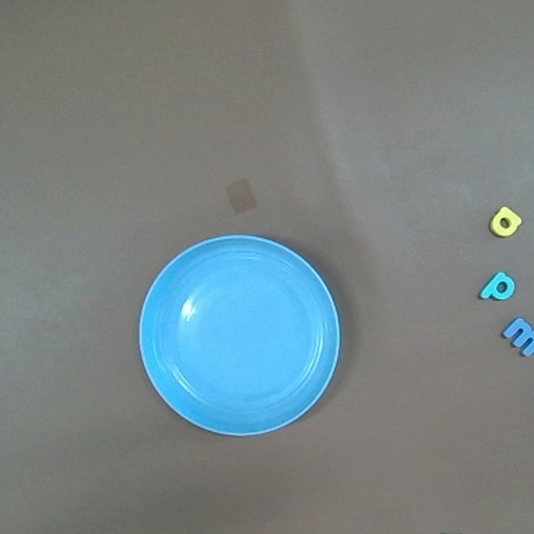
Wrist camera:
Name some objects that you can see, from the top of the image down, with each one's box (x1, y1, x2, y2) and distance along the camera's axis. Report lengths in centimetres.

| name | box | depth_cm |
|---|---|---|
| yellow letter | [491, 207, 523, 238] | 53.7 |
| blue plate | [140, 235, 340, 436] | 55.0 |
| blue letter | [479, 271, 516, 301] | 54.4 |

